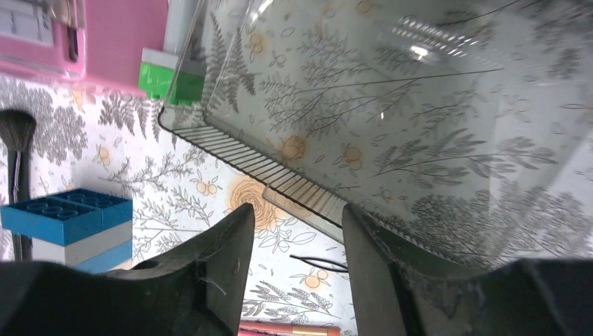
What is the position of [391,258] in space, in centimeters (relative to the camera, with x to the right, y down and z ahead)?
(2.4, 2.3, 7.9)

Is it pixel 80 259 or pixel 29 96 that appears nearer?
pixel 80 259

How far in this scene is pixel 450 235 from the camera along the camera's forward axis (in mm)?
206

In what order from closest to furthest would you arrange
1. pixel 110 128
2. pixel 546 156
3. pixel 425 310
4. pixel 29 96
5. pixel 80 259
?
pixel 425 310 < pixel 546 156 < pixel 80 259 < pixel 110 128 < pixel 29 96

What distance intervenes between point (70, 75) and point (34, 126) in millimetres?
158

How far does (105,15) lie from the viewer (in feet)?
0.634

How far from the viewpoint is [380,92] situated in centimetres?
20.3

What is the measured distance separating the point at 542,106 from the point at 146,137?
290 mm

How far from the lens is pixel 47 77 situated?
188 mm

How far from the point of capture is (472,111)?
0.190m

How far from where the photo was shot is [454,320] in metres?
0.050

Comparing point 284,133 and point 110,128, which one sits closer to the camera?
point 284,133

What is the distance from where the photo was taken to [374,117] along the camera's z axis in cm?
20.7

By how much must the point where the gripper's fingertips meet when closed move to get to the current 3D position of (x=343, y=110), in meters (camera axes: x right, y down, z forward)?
(0.031, -0.061, 0.062)

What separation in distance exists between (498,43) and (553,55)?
3.0 cm

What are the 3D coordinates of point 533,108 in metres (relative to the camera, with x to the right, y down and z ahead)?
(0.141, -0.038, 0.181)

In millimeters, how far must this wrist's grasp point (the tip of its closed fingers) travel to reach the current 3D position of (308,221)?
86

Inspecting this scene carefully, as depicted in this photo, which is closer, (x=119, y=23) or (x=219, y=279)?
(x=219, y=279)

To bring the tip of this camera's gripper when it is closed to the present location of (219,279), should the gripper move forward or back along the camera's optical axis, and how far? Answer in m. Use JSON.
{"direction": "back", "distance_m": 0.058}

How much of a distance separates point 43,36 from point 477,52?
256 mm

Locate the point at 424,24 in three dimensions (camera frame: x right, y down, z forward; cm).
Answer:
(7.9, -9.3, 18.9)

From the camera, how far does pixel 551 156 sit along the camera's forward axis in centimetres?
18.2

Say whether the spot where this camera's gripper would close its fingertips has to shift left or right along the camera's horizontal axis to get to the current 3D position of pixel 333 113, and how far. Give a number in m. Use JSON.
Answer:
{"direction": "right", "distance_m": 0.025}

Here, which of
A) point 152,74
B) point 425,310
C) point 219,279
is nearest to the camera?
point 425,310

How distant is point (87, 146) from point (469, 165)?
1.054 feet

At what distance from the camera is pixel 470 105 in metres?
0.189

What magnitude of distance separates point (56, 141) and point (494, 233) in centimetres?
38.2
